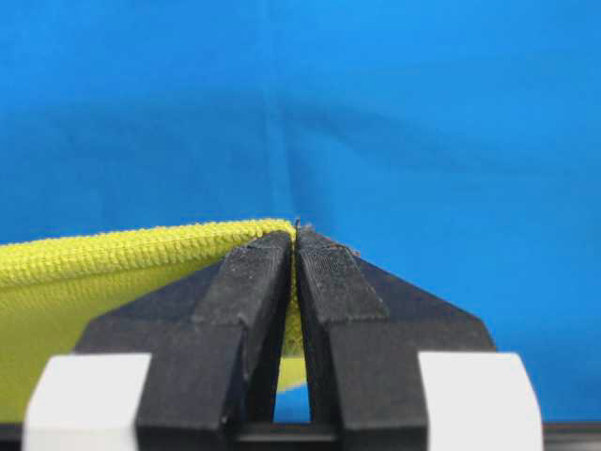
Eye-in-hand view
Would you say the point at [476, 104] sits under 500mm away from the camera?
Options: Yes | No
Yes
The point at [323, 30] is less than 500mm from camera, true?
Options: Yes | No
Yes
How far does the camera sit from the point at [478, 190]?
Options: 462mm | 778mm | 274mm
274mm
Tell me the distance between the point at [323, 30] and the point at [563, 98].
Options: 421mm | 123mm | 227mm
123mm
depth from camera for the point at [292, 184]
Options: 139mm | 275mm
275mm
